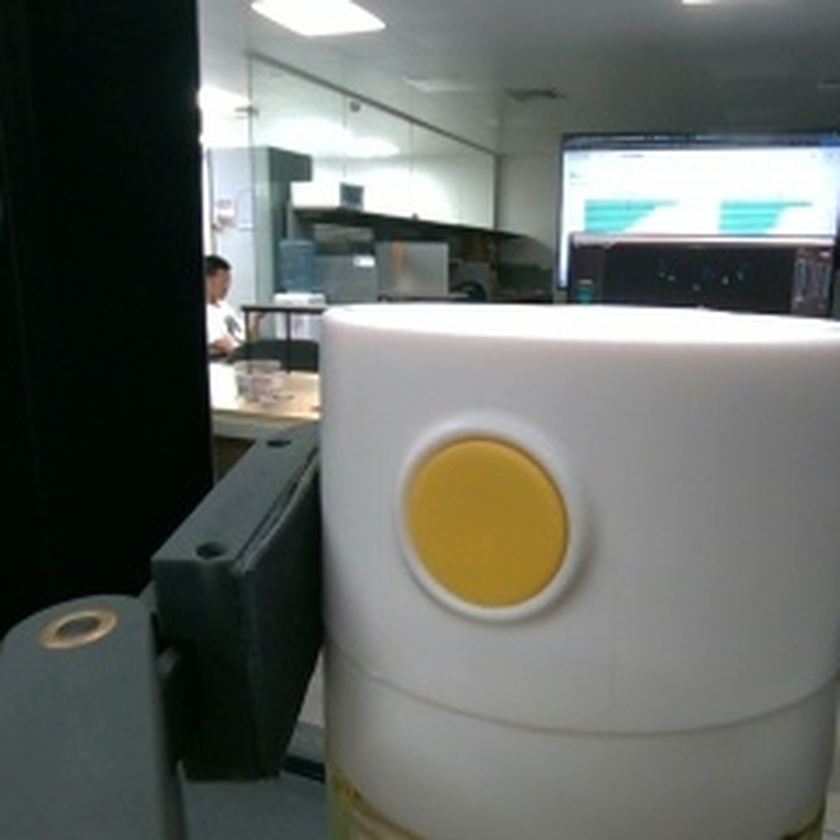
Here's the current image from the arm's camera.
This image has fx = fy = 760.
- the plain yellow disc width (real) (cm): 1.4
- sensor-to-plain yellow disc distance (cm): 6.6
